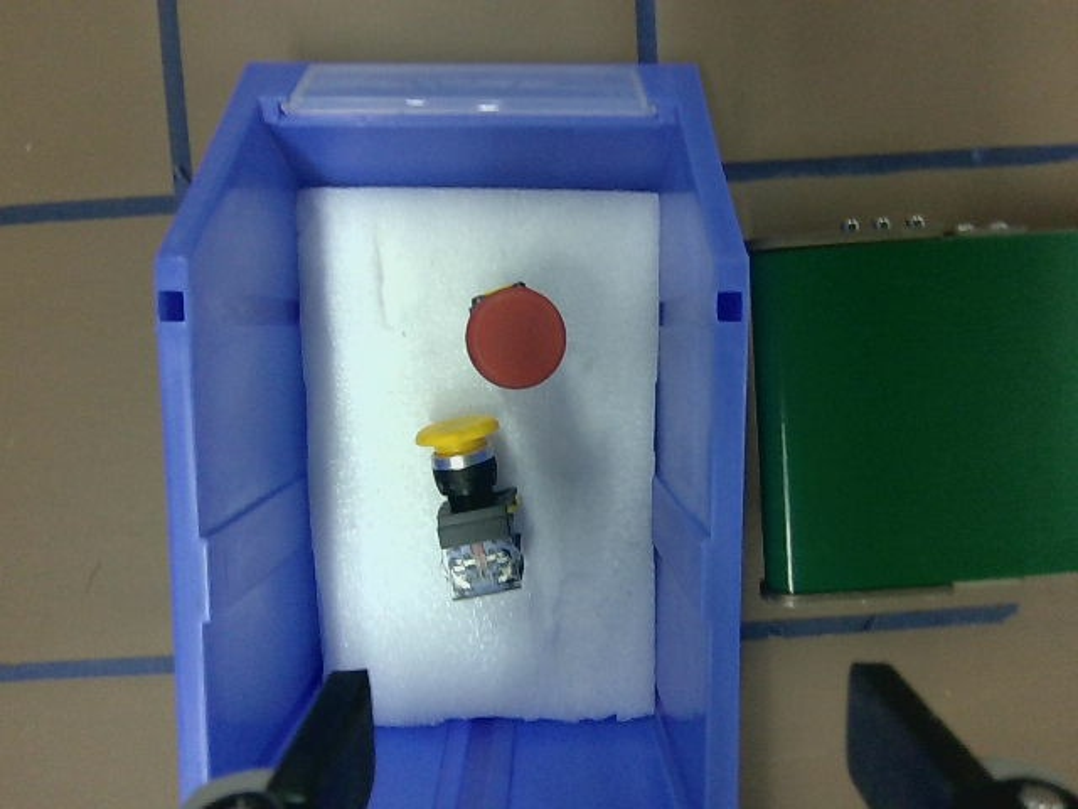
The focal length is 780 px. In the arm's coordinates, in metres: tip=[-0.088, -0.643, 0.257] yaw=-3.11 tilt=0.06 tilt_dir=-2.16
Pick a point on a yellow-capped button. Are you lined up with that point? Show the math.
Yellow-capped button: pixel (455, 437)
Spot straight below the gripper: (558, 496)
Offset right in the image ≈ -0.045 m
Offset up in the image ≈ 0.033 m
Image right, in the arm's axes = (cos(yaw), sin(yaw)) = (cos(-3.11), sin(-3.11)) = (-1.000, -0.032)
Image up, in the arm's axes = (-sin(yaw), cos(yaw)) = (0.032, -1.000)
Move = offset right × image right + offset up × image up = -0.045 × (-1.000, -0.032) + 0.033 × (0.032, -1.000) = (0.046, -0.032) m
Goal = tip + move = (-0.088, -0.643) + (0.046, -0.032) = (-0.042, -0.675) m
Length of the move = √(0.046² + (-0.032)²) = 0.056 m
Lined up (within 0.02 m)? 0.056 ≥ 0.02, so no
